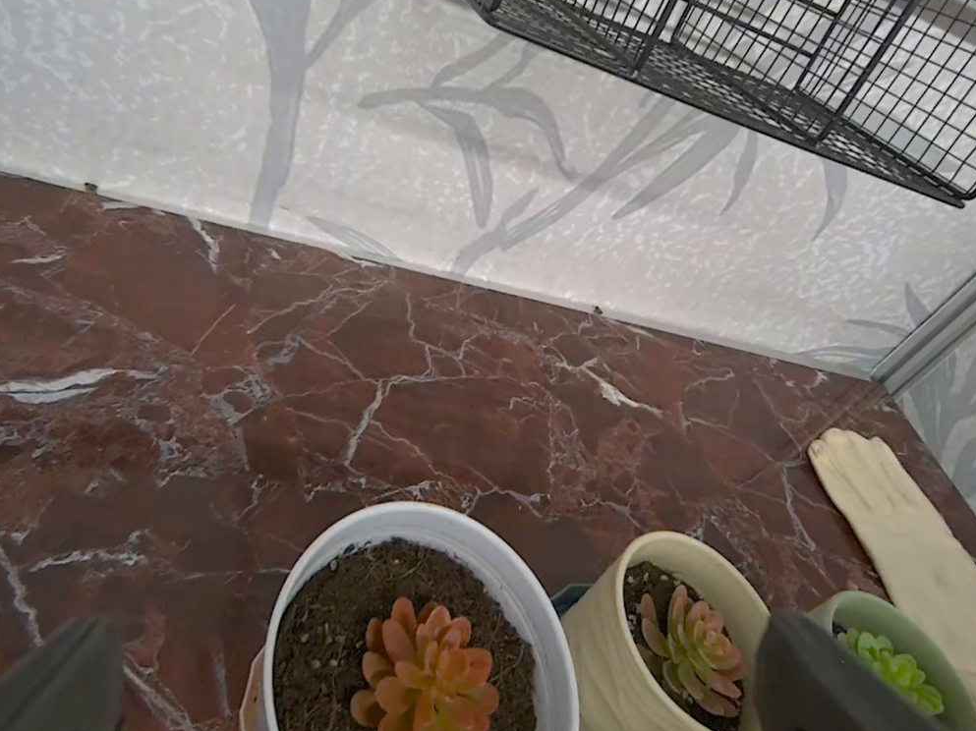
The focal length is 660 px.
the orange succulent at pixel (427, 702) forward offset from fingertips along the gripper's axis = 10.0 cm.
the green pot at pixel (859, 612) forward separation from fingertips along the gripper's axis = 21.6 cm.
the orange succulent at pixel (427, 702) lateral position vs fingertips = Left: 0.2 cm.
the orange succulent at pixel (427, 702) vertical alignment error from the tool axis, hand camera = Down: 17.1 cm.
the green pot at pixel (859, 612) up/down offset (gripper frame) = Down: 27.3 cm.
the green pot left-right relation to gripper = Right.
